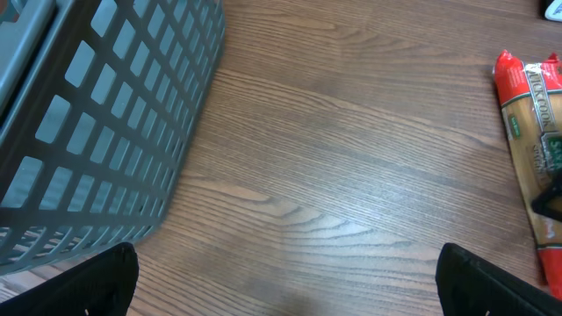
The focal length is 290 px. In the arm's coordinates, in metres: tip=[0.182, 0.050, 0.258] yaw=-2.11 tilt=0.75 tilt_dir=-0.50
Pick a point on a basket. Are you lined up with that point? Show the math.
Basket: pixel (110, 61)
Where the gripper would land, going straight down: (290, 249)
Gap right in the image ≈ -0.114 m
Gap up in the image ≈ 0.117 m
Image right, in the arm's axes = (cos(yaw), sin(yaw)) = (cos(-2.11), sin(-2.11)) = (-0.513, -0.858)
Image up, in the arm's axes = (-sin(yaw), cos(yaw)) = (0.858, -0.513)
Move = gap right × image right + gap up × image up = -0.114 × (-0.513, -0.858) + 0.117 × (0.858, -0.513) = (0.159, 0.038) m
Goal = tip + move = (0.182, 0.050) + (0.159, 0.038) = (0.341, 0.088) m
Distance to move = √(0.159² + 0.038²) = 0.163 m
Lined up (within 0.02 m)? 0.163 ≥ 0.02, so no
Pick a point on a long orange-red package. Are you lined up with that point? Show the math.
Long orange-red package: pixel (528, 82)
Where the gripper would land, going straight down: (290, 249)
Gap right in the image ≈ 0.295 m
Gap up in the image ≈ 0.199 m
Image right, in the arm's axes = (cos(yaw), sin(yaw)) = (cos(-2.11), sin(-2.11)) = (-0.513, -0.858)
Image up, in the arm's axes = (-sin(yaw), cos(yaw)) = (0.858, -0.513)
Move = gap right × image right + gap up × image up = 0.295 × (-0.513, -0.858) + 0.199 × (0.858, -0.513) = (0.019, -0.355) m
Goal = tip + move = (0.182, 0.050) + (0.019, -0.355) = (0.201, -0.305) m
Distance to move = √(0.019² + (-0.355)²) = 0.356 m
Lined up (within 0.02 m)? 0.356 ≥ 0.02, so no
